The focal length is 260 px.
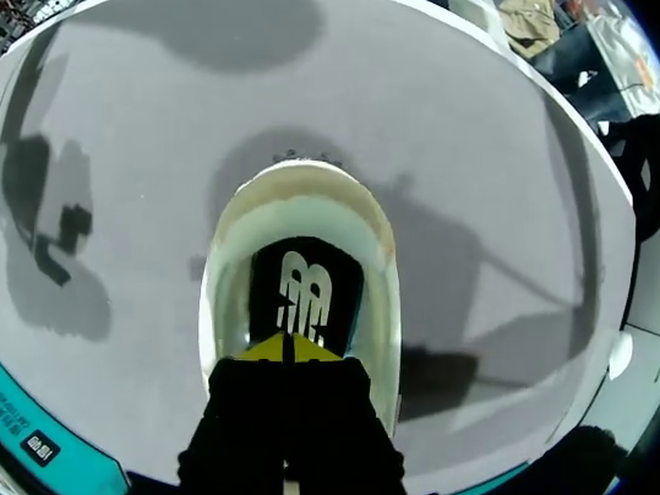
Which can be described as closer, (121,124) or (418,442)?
(121,124)

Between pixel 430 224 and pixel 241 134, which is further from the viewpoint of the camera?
pixel 430 224

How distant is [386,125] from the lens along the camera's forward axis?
0.18 m

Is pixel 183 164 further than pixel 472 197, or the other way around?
pixel 472 197

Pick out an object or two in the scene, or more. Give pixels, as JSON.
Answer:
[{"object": "black insole", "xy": [299, 284]}]

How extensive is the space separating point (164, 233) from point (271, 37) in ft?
0.60

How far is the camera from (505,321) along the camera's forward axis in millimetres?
210

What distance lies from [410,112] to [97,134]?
0.27m

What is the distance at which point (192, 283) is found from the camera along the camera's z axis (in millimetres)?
166

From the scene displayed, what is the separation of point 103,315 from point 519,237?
391 millimetres

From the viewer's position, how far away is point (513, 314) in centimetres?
21.1

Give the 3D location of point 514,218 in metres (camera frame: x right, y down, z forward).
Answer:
(0.180, -0.026, 0.203)

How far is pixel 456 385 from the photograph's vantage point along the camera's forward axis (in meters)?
0.21

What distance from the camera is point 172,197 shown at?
0.16 m

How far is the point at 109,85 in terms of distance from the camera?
138 millimetres

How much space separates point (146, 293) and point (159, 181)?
0.284ft

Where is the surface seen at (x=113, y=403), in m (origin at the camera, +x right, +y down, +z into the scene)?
(-0.216, 0.167, 0.159)

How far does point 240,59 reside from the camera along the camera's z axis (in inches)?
6.22
